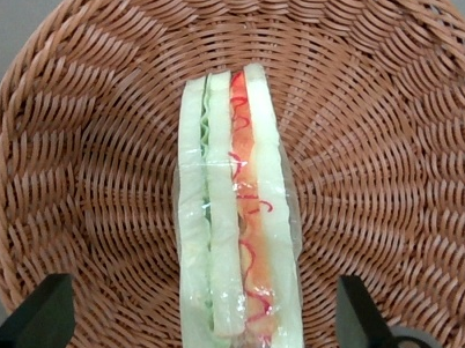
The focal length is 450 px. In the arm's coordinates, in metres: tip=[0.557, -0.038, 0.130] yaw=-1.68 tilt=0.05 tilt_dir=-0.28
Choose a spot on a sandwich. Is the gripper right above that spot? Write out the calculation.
Sandwich: pixel (236, 237)
Spot straight below the gripper: (211, 260)
Offset right in the picture ≈ 0.010 m
Offset up in the picture ≈ 0.007 m
Picture right, in the arm's axes = (cos(yaw), sin(yaw)) = (cos(-1.68), sin(-1.68)) = (-0.109, -0.994)
Picture up, in the arm's axes = (-sin(yaw), cos(yaw)) = (0.994, -0.109)
Move = offset right × picture right + offset up × picture up = 0.010 × (-0.109, -0.994) + 0.007 × (0.994, -0.109) = (0.006, -0.011) m
Target = tip + move = (0.557, -0.038) + (0.006, -0.011) = (0.563, -0.049) m
Length of the move = √(0.006² + (-0.011)²) = 0.013 m
Lined up (within 0.02 m)? 0.013 < 0.02, so yes
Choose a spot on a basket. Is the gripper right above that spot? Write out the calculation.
Basket: pixel (423, 156)
Spot straight below the gripper: (211, 260)
Offset right in the picture ≈ 0.127 m
Offset up in the picture ≈ 0.027 m
Picture right, in the arm's axes = (cos(yaw), sin(yaw)) = (cos(-1.68), sin(-1.68)) = (-0.109, -0.994)
Picture up, in the arm's axes = (-sin(yaw), cos(yaw)) = (0.994, -0.109)
Move = offset right × picture right + offset up × picture up = 0.127 × (-0.109, -0.994) + 0.027 × (0.994, -0.109) = (0.013, -0.129) m
Target = tip + move = (0.557, -0.038) + (0.013, -0.129) = (0.570, -0.167) m
Length of the move = √(0.013² + (-0.129)²) = 0.130 m
Lined up (within 0.02 m)? 0.130 ≥ 0.02, so no
